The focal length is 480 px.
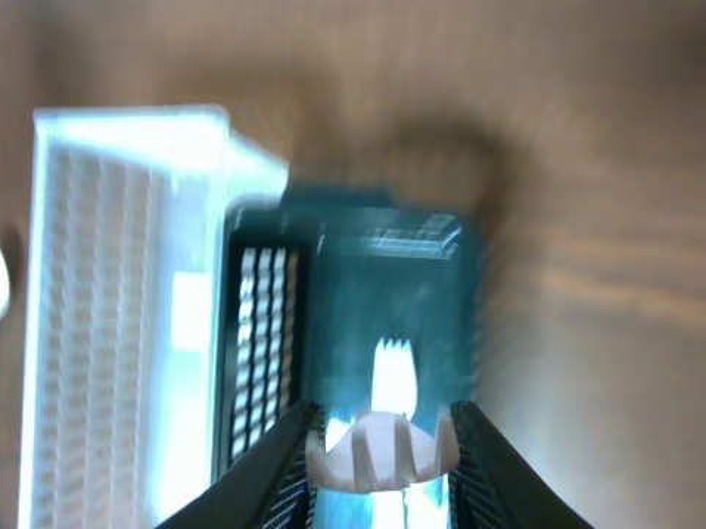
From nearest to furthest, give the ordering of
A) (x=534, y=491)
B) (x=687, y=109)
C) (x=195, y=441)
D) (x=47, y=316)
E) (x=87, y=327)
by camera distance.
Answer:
(x=534, y=491) < (x=687, y=109) < (x=47, y=316) < (x=87, y=327) < (x=195, y=441)

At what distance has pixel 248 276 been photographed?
0.259m

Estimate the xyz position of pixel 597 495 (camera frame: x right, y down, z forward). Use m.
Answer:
(0.139, 0.132, 0.262)

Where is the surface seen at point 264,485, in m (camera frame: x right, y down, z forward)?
(-0.012, 0.030, 0.066)

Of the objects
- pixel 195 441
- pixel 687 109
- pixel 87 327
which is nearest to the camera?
pixel 687 109

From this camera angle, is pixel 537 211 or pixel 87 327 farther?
pixel 87 327

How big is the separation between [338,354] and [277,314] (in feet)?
0.165

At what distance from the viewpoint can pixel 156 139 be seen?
0.966 ft

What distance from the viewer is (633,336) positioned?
10.07 inches

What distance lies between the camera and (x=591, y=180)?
26.2 cm

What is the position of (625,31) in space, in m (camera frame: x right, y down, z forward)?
(0.153, -0.131, 0.256)

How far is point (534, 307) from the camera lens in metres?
0.273

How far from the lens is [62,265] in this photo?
0.295 meters

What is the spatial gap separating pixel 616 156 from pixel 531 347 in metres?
0.118

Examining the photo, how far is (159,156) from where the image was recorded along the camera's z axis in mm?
325

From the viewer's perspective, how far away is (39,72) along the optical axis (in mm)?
400

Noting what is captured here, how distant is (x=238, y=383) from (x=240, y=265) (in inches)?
2.48

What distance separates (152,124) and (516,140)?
0.208 meters

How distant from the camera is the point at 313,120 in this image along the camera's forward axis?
1.048ft

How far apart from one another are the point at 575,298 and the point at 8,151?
45.2 centimetres

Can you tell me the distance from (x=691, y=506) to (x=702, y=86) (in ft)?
0.747

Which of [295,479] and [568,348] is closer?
[295,479]

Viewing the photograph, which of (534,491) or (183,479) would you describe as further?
(183,479)
